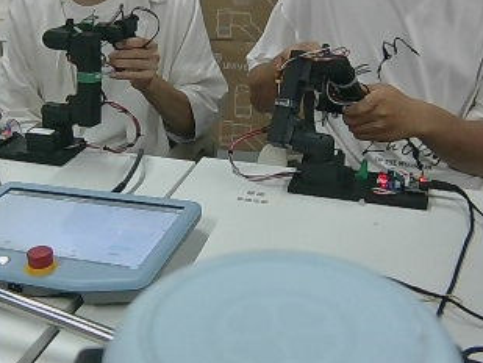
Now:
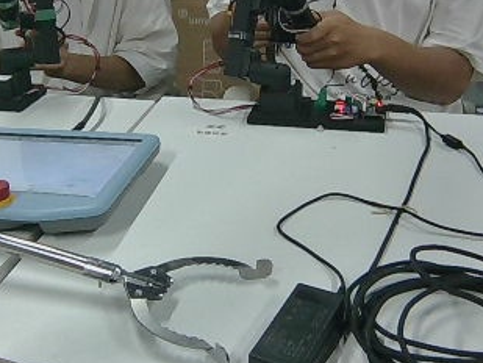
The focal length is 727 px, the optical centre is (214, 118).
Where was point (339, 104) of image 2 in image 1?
[382, 177]
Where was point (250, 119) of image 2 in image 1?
[291, 188]
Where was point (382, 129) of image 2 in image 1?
[425, 205]
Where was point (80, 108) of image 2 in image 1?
[121, 167]
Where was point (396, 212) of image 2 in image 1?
[440, 300]
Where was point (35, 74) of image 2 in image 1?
[77, 128]
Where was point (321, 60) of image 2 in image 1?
[367, 132]
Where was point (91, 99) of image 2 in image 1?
[131, 157]
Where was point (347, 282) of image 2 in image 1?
out of view
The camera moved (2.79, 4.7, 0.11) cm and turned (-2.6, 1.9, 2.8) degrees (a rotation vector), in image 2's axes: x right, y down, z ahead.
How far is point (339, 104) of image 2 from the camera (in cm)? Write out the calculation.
Same point in image 1: (382, 177)
Lens distortion: small
With the camera's turn undone = (382, 177) rotated by (2.6, -1.9, -2.8) degrees = (358, 136)
Parallax in y = 136 - 104 = 32 px
Pixels from centre = 136 - 118 = 18 px
Depth = (focal length × move down - pixels from centre × move ahead) / parallax = (727 × 4.7 - 18 × 0.11) / 32 = (3416.9 - 1.98) / 32 = 3414.92 / 32 = 106.7 cm
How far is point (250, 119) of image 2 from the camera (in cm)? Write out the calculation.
Same point in image 1: (291, 188)
Lens distortion: small
With the camera's turn undone = (291, 188) rotated by (2.6, -1.9, -2.8) degrees = (269, 151)
Parallax in y = 151 - 119 = 32 px
Pixels from centre = 151 - 118 = 33 px
Depth = (focal length × move down - pixels from centre × move ahead) / parallax = (727 × 4.7 - 33 × 0.11) / 32 = (3416.9 - 3.63) / 32 = 3413.27 / 32 = 106.7 cm
